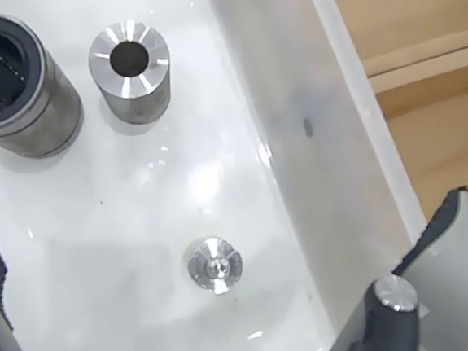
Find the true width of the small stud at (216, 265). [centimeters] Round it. 3 centimeters
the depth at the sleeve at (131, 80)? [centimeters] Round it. 18 centimeters
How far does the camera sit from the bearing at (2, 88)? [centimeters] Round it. 20 centimeters
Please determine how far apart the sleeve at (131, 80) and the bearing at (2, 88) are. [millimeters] 70 millimeters
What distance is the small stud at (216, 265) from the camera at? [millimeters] 226 millimeters
